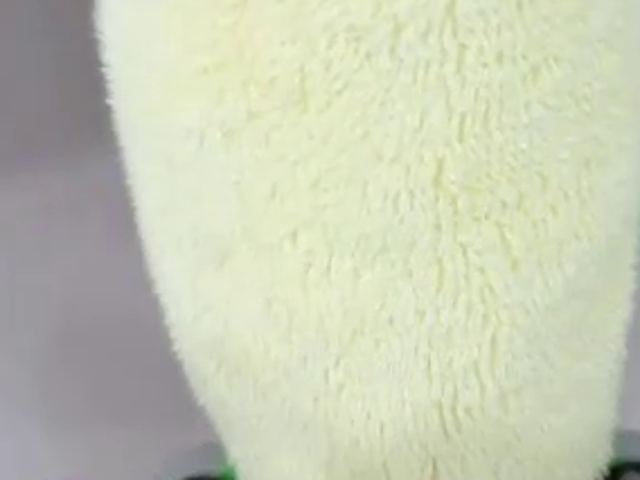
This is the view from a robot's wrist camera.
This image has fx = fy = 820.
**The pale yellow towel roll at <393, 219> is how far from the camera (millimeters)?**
85 millimeters

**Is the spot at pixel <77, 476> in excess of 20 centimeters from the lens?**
yes

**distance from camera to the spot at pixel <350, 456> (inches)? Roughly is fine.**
4 inches

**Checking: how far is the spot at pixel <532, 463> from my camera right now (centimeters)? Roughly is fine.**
10 centimeters

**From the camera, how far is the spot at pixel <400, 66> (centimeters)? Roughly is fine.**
8 centimeters

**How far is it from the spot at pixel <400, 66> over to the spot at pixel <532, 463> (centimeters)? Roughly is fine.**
5 centimeters

